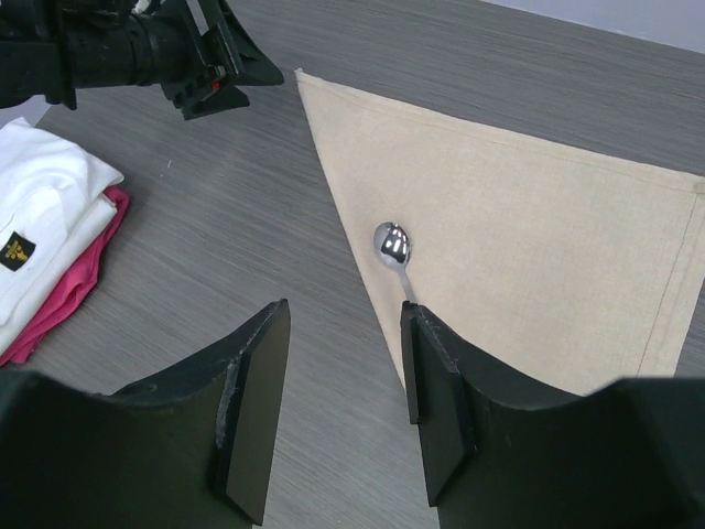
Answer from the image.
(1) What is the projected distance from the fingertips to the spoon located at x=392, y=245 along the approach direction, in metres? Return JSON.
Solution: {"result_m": 0.207}
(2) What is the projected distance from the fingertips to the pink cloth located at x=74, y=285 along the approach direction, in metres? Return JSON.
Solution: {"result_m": 0.202}
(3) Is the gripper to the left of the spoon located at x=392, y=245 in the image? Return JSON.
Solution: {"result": true}
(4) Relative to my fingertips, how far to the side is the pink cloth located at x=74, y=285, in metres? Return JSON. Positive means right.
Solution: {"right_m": -0.309}
